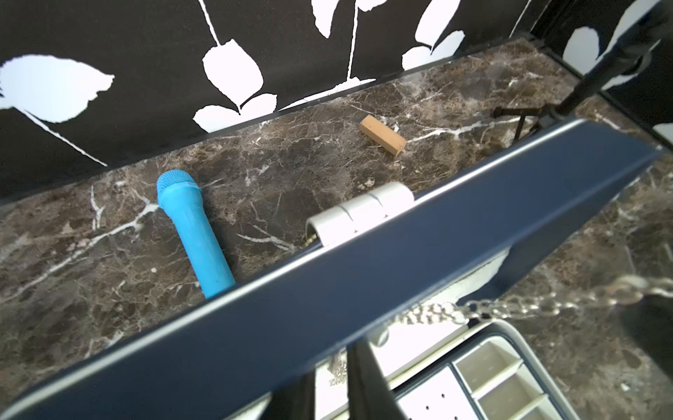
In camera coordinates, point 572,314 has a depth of 264 millimeters.
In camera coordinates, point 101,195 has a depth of 335 millimeters.
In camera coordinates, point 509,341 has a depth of 193 millimeters.
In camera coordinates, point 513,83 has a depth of 421 millimeters.
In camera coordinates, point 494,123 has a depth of 377 millimeters.
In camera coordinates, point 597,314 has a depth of 264 millimeters.
